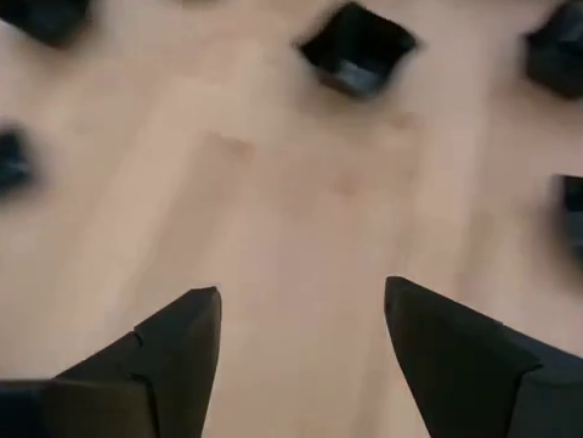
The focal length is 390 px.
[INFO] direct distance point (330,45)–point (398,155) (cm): 11.7
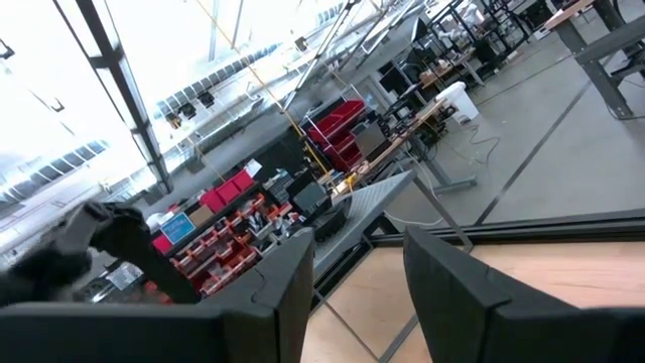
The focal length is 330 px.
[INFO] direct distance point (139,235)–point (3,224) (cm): 412.1
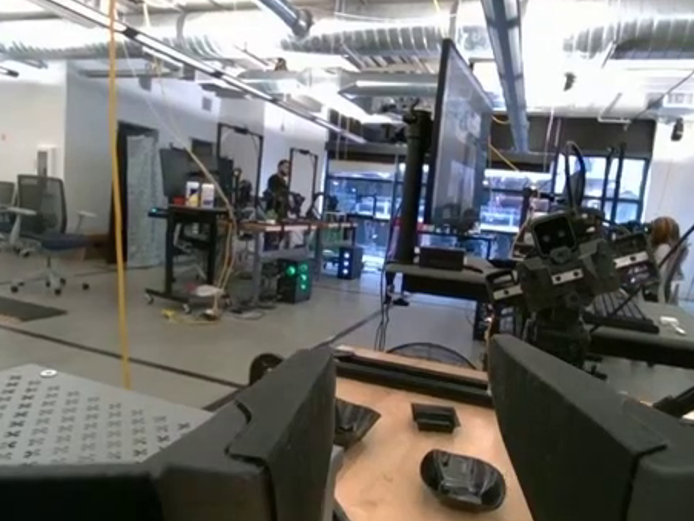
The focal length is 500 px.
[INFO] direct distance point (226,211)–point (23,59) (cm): 268.1
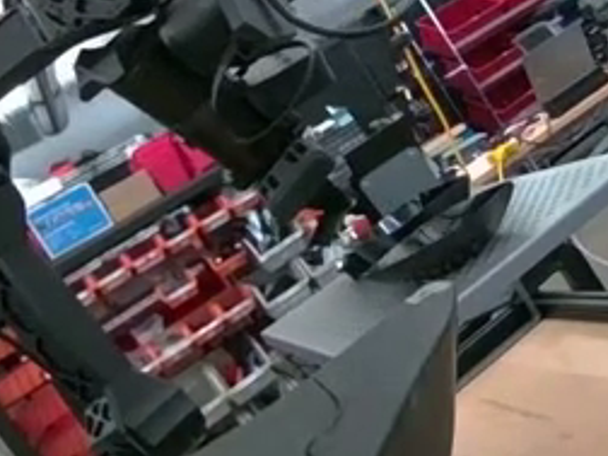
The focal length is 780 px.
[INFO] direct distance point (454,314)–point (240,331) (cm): 231.8
